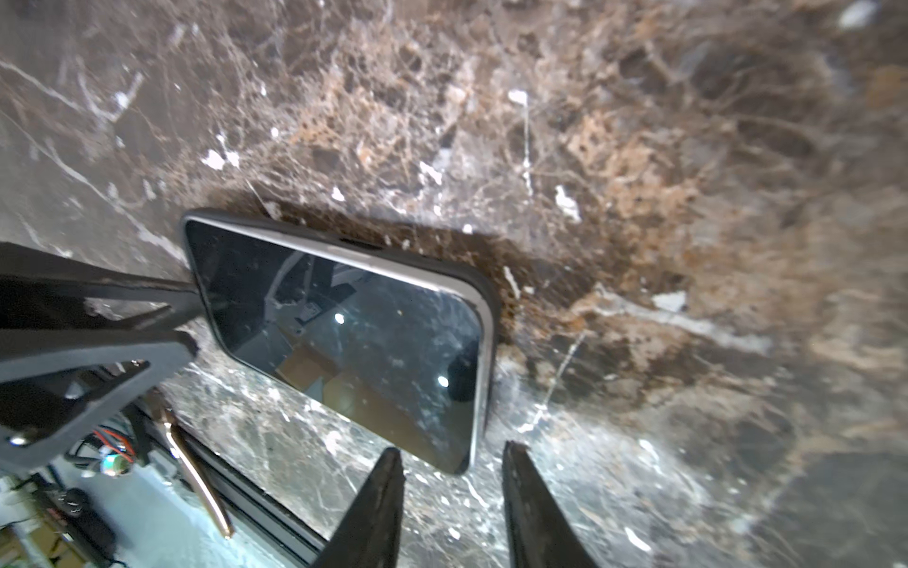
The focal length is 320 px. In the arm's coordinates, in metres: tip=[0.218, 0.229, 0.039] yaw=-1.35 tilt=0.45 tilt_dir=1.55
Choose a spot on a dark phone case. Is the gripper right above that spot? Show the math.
Dark phone case: at (494, 306)
Spot straight below the gripper: (470, 424)
Error right in the picture: about 0.005 m
Error up in the picture: about 0.040 m
Picture right, in the arm's axes = (cos(yaw), sin(yaw)) = (cos(-1.35), sin(-1.35)) = (0.219, -0.976)
Picture up, in the arm's axes = (-sin(yaw), cos(yaw)) = (0.976, 0.219)
Move = error right * picture right + error up * picture up = 0.005 * (0.219, -0.976) + 0.040 * (0.976, 0.219) = (0.040, 0.004) m
Goal = tip + move = (0.218, 0.229) + (0.040, 0.004) = (0.258, 0.233) m
Length of the move = sqrt(0.040^2 + 0.004^2) = 0.040 m
Lined up (within 0.02 m)? 0.040 >= 0.02, so no
